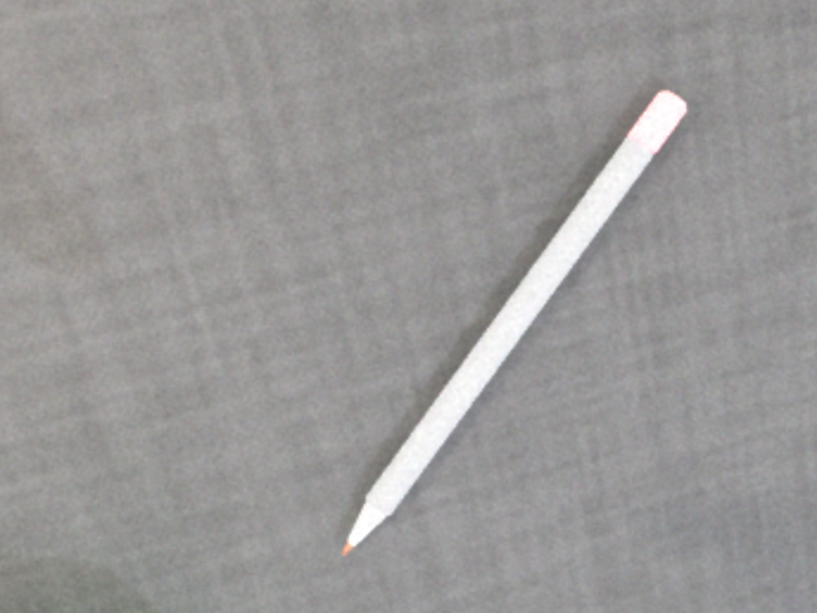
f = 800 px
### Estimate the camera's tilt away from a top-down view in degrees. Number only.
18

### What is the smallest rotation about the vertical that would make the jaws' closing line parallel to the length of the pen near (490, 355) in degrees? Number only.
54

